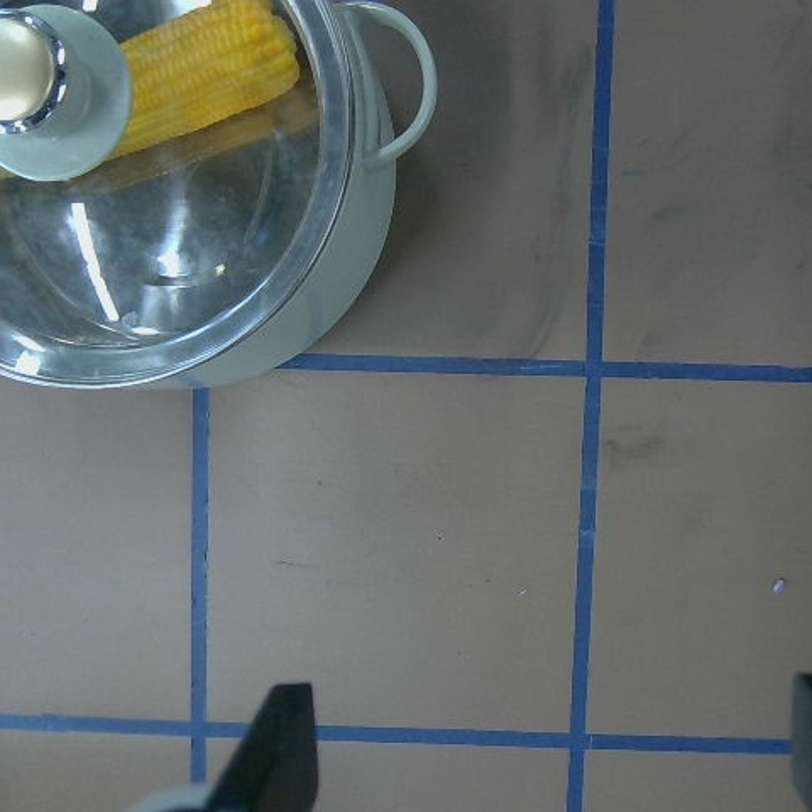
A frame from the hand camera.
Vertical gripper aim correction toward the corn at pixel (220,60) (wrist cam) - up
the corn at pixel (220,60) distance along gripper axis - 239 millimeters
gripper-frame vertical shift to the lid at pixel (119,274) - 104 millimeters up
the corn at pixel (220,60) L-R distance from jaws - 143 millimeters left
